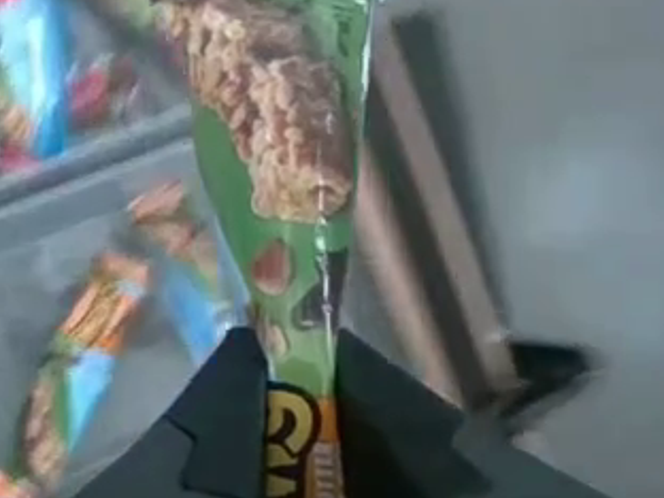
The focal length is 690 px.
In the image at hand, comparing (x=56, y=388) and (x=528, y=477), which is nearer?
(x=528, y=477)

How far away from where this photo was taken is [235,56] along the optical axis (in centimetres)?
9.1

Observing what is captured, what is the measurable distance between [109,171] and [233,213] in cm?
27.3

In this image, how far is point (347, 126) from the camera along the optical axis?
0.300 feet

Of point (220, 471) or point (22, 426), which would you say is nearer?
point (220, 471)

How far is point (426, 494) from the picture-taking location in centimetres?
6.5

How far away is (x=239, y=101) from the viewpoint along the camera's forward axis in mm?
91

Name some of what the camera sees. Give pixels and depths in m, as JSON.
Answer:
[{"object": "green-wrapped granola bar", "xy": [281, 107], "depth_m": 0.091}]

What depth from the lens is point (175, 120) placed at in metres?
0.354

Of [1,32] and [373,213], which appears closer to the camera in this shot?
[1,32]

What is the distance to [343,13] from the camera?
3.69 inches

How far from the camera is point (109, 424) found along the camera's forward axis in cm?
33.9

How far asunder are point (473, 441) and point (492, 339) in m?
0.343

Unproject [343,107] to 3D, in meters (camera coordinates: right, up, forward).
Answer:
(0.001, 0.019, 0.092)

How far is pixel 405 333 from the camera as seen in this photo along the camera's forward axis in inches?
15.53

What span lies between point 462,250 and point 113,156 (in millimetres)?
200

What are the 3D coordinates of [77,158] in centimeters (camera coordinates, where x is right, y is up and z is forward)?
(-12.8, 4.6, 33.1)

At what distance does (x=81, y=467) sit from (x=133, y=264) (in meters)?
0.106
